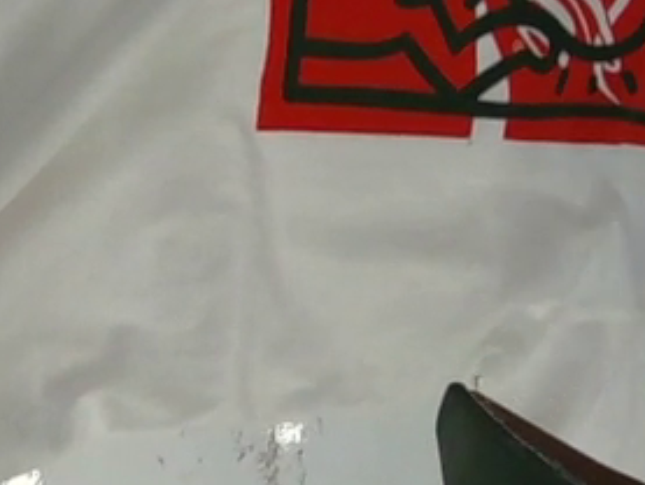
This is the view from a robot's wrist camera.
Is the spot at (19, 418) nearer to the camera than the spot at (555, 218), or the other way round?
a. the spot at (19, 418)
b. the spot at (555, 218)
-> a
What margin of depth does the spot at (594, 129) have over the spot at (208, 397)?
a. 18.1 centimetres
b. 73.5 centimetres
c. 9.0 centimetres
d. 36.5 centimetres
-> c
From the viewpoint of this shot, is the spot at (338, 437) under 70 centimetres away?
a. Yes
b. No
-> a
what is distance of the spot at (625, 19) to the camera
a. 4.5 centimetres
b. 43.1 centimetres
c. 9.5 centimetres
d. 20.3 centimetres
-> b
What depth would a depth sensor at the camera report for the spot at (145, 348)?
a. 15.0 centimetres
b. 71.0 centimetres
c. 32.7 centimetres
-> c
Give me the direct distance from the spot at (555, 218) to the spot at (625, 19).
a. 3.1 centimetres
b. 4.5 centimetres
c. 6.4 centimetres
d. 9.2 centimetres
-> d
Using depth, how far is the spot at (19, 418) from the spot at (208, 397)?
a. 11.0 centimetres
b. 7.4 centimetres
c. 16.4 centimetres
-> b
